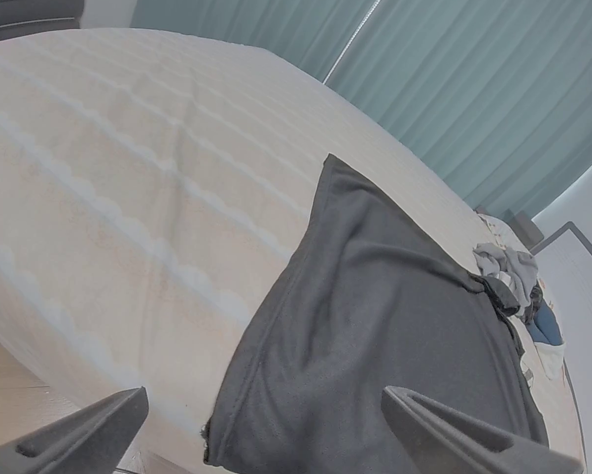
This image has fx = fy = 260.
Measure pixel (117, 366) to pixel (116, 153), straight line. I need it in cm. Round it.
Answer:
Approximately 18 cm.
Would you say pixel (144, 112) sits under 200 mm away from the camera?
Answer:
No.
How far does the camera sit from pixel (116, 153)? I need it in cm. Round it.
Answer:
Approximately 19 cm.
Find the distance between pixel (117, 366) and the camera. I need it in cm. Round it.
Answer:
Approximately 10 cm.
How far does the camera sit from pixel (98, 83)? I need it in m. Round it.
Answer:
Approximately 0.24 m.
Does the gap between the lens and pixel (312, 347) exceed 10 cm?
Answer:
Yes.
